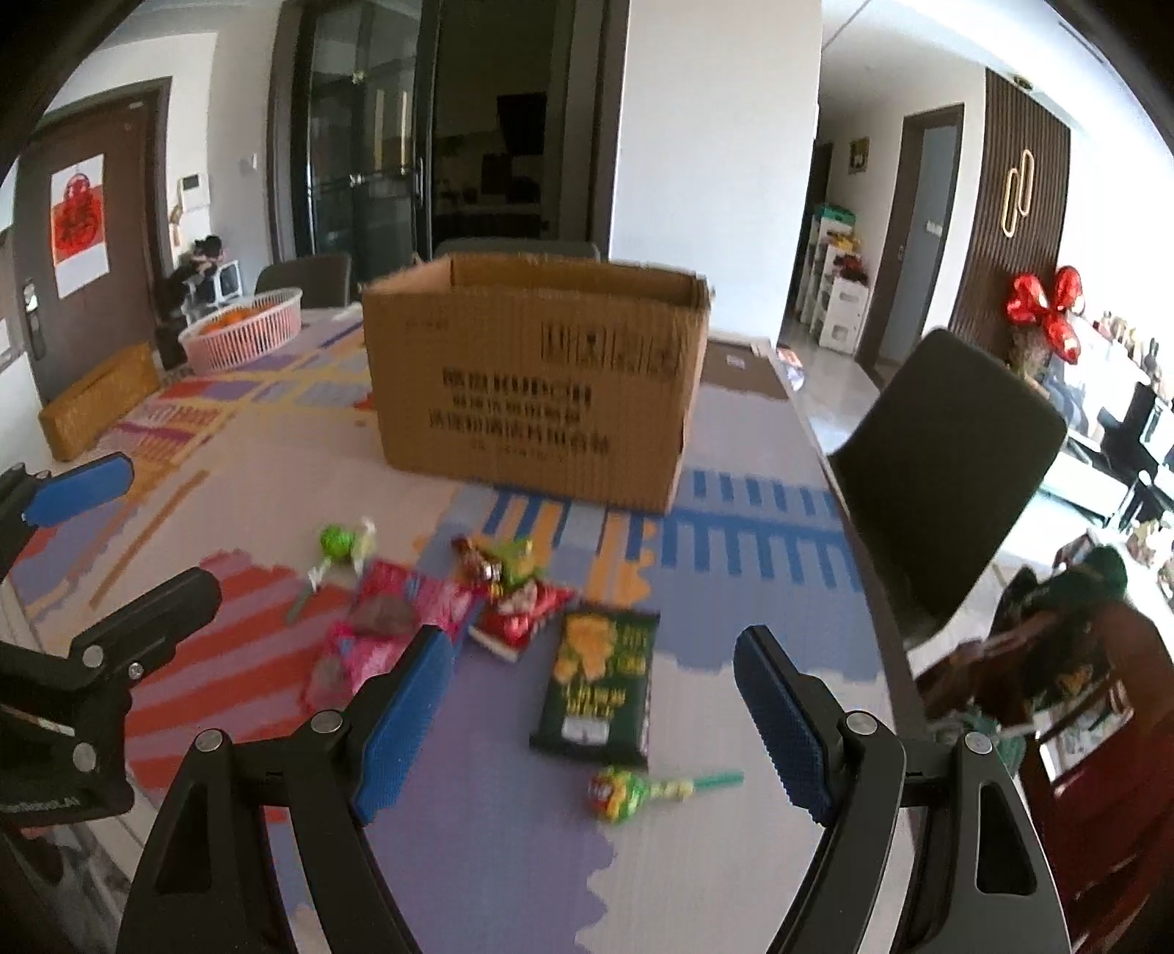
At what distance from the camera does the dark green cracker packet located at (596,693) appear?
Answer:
about 7.8 inches
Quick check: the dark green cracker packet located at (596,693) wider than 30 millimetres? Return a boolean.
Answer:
true
